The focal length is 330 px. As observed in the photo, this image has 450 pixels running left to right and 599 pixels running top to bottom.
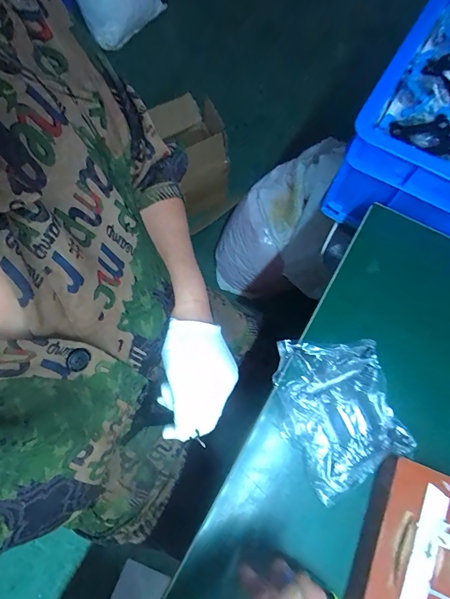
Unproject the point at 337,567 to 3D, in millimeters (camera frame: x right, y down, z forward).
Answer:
(100, 240, 272)

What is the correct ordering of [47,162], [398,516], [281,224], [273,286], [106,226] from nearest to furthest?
[47,162] → [106,226] → [398,516] → [281,224] → [273,286]

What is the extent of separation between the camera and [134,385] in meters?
0.27

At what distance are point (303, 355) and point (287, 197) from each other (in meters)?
0.65

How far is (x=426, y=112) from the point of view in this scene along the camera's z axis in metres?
0.46

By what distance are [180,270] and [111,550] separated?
940 mm

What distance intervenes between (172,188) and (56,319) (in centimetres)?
24.8

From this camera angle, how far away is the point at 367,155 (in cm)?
42.0

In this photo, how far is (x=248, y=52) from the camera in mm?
1380

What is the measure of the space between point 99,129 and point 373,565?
1.371 ft

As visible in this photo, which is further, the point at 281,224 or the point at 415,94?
the point at 281,224

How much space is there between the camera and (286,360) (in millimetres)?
353

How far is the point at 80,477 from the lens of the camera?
0.22 meters

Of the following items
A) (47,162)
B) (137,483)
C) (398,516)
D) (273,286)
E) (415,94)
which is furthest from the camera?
(273,286)

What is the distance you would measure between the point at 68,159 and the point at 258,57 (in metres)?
1.43

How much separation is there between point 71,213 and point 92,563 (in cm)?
109.5

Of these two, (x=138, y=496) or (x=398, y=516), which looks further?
(x=138, y=496)

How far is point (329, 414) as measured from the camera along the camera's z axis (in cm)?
33.0

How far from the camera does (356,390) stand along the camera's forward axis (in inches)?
13.41

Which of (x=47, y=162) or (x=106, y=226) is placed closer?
(x=47, y=162)

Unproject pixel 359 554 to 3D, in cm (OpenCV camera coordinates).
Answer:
(12.1, 23.0, 27.6)

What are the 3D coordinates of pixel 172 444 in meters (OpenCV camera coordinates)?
(-0.077, 0.212, 0.451)

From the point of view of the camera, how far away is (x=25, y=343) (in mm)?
175
